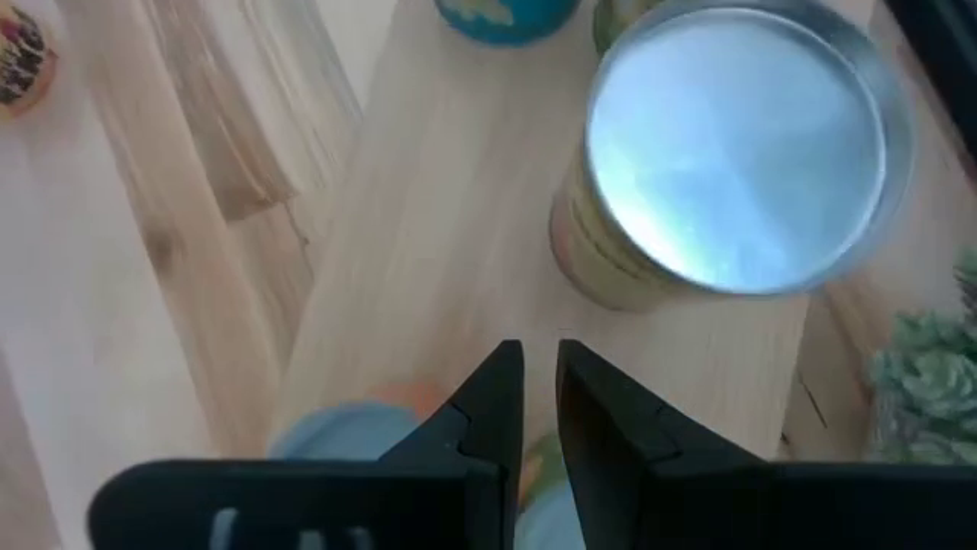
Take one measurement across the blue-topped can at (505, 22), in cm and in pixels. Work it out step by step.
True span ≈ 4.8 cm
Edge pixels: (449, 22), (564, 22)
Apparent span = 564 − 449 = 115 px
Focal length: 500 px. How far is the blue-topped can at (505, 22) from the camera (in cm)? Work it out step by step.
Distance from the camera = focal length × true span ÷ apparent span = 500 × 4.8 ÷ 115 = 20.9 cm
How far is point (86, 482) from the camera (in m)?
0.245
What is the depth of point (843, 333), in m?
0.238
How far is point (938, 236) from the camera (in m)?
0.242
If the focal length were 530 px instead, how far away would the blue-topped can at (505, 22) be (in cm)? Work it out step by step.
Distance from the camera = focal length × true span ÷ apparent span = 530 × 4.8 ÷ 115 = 22.1 cm
